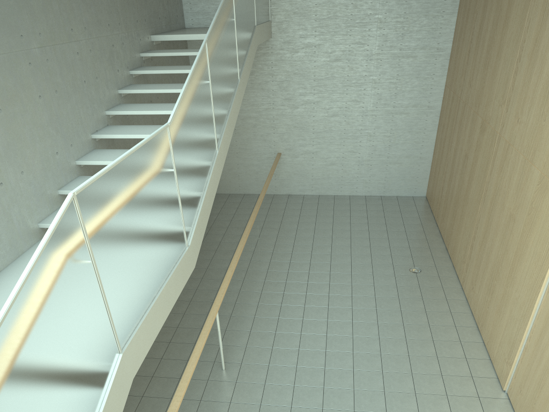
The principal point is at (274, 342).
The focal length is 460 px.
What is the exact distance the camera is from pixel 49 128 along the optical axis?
4.49m

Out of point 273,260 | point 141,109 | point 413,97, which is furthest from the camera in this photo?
point 413,97

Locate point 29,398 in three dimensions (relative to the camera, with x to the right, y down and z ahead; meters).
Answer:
(-1.08, 0.25, 2.00)

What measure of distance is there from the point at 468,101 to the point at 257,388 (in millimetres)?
5317

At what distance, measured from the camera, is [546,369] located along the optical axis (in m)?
3.95

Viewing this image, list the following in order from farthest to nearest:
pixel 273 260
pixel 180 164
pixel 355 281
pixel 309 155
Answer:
1. pixel 309 155
2. pixel 273 260
3. pixel 355 281
4. pixel 180 164

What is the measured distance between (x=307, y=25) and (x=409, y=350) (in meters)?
6.26

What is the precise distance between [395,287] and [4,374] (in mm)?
5602

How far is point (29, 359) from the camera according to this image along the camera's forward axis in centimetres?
199

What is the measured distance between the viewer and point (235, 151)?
9385mm

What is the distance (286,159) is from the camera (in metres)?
9.35

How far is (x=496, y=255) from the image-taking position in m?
5.21

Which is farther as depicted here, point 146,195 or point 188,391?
point 188,391

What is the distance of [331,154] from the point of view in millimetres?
9189

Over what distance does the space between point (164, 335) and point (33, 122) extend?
264cm

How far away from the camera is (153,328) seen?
3.32 m

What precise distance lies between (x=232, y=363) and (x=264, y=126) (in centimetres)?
586

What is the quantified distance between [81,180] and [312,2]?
5633mm

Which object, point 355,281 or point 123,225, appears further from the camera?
point 355,281

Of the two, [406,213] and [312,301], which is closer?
[312,301]

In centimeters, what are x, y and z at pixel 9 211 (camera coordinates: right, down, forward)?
(-233, -115, 401)

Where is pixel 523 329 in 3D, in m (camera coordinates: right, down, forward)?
(2.40, -0.13, 4.39)

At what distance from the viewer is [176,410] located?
3550 mm
